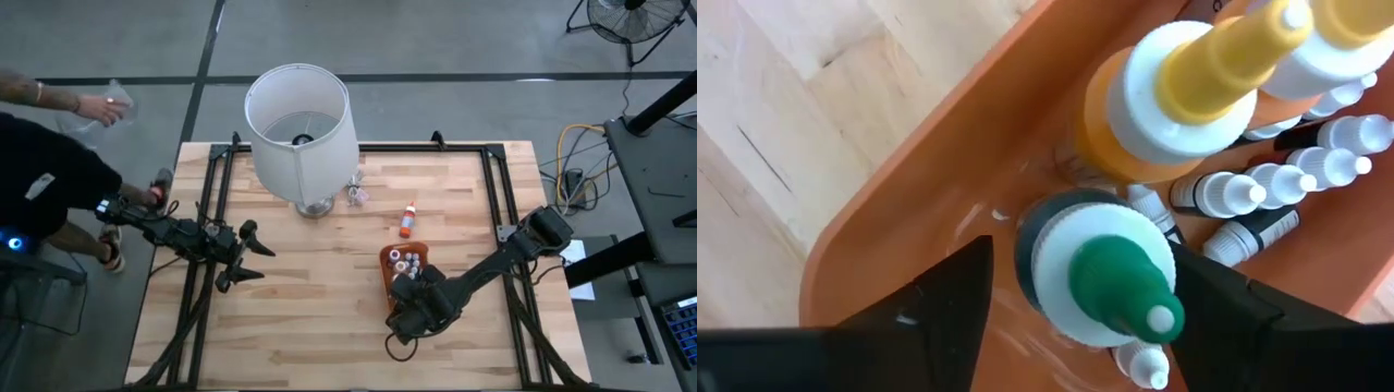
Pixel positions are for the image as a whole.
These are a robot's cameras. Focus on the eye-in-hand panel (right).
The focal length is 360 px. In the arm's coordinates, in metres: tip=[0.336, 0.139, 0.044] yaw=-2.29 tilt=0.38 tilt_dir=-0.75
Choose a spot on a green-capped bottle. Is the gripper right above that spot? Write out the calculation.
Green-capped bottle: pixel (1105, 278)
Going straight down, the gripper lands at: (1078, 255)
Error right in the image ~ -0.003 m
Error up in the image ~ 0.004 m
Image right, in the arm's axes = (cos(yaw), sin(yaw)) = (cos(-2.29), sin(-2.29)) = (-0.659, -0.752)
Image up, in the arm's axes = (-sin(yaw), cos(yaw)) = (0.752, -0.659)
Move = error right * image right + error up * image up = -0.003 * (-0.659, -0.752) + 0.004 * (0.752, -0.659) = (0.005, 0.000) m
Goal = tip + move = (0.336, 0.139) + (0.005, 0.000) = (0.341, 0.139) m
Distance to move = sqrt(0.005**2 + 0.000**2) = 0.005 m
Lined up (within 0.02 m)? 0.005 < 0.02, so yes
